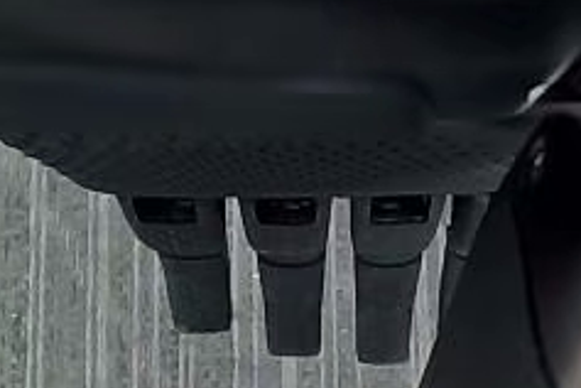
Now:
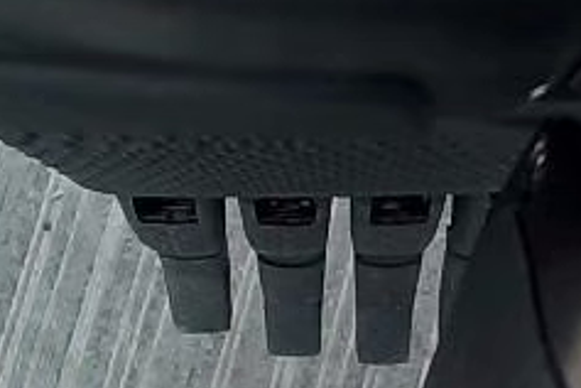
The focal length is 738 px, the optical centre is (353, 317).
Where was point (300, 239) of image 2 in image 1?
on the gripper
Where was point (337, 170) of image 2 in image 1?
on the gripper
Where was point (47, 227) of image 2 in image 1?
out of view
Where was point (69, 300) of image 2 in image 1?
out of view
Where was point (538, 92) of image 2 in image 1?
on the gripper
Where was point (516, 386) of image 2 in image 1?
on the gripper
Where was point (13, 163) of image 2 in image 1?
out of view
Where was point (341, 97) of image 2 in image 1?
on the gripper
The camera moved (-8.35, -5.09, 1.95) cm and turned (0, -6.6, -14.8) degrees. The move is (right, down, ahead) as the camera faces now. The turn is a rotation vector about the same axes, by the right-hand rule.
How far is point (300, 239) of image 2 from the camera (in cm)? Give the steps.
Same point in image 1: it moves with the camera, so can't triangulate
Depth ≈ 15.0 cm
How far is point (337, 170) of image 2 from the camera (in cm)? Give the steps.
Same point in image 1: it moves with the camera, so can't triangulate
Depth ≈ 8.8 cm
